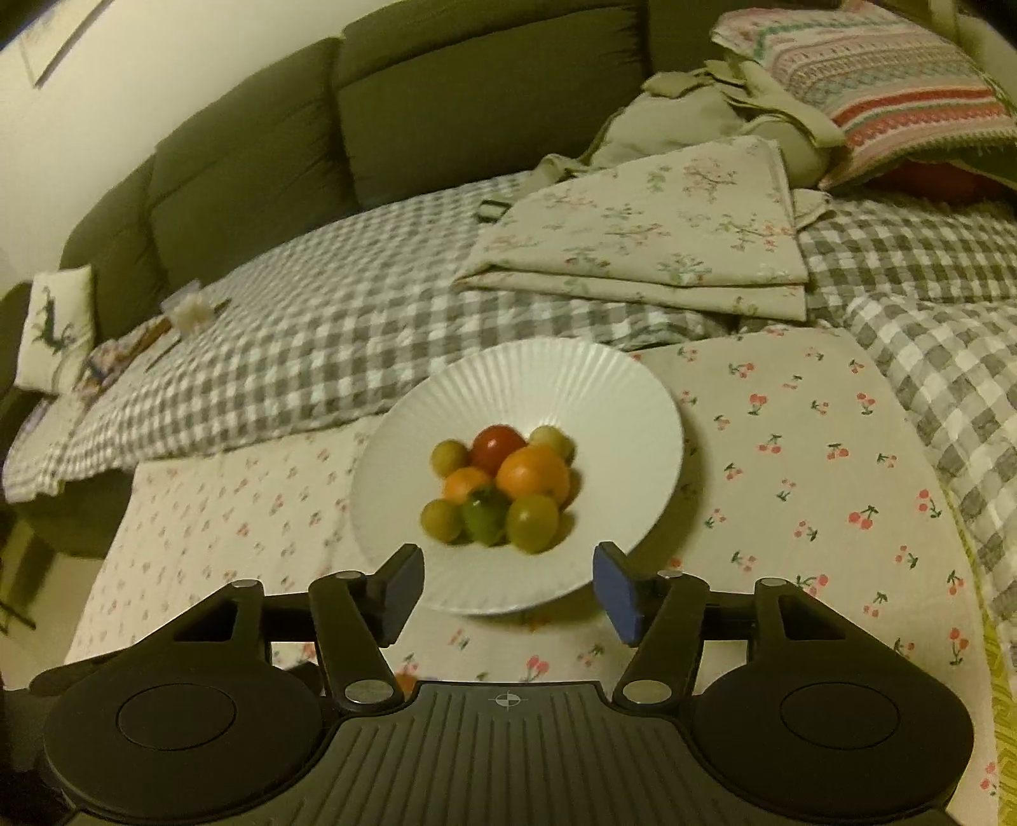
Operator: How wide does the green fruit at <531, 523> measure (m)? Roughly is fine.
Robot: 0.03 metres wide.
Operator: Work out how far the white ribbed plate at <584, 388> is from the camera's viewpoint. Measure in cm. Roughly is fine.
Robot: The white ribbed plate at <584, 388> sits about 32 centimetres away.
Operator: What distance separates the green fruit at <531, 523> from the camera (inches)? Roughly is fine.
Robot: I'd say 10 inches.
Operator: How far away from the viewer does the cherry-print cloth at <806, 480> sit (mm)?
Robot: I'd say 237 millimetres.
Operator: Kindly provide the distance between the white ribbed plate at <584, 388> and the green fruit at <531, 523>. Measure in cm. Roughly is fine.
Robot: About 12 centimetres.
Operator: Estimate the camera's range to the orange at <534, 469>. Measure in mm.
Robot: 271 millimetres, roughly.
